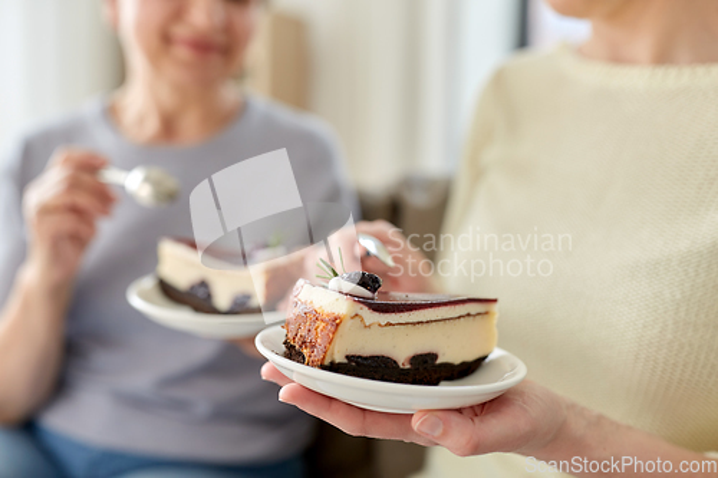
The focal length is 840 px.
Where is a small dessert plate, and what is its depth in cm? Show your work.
Pixel: (398, 392)
Edges: (257, 349), (516, 383)
Size in the image = √((516 − 257)² + (383 − 349)²) = 261 px
Physical size ≈ 12.7 cm
Depth = focal length × physical size ÷ size in the image = 840 × 12.7 ÷ 261 = 40.9 cm
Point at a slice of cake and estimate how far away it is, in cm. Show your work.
Pixel: (388, 332)
Edges: (286, 322), (496, 340)
Size in the image = √((496 − 286)² + (340 − 322)²) = 211 px
Physical size ≈ 11.5 cm
Depth = focal length × physical size ÷ size in the image = 840 × 11.5 ÷ 211 = 45.8 cm
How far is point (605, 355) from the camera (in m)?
0.564
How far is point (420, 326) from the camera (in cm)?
47.3
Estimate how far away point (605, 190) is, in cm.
61.5
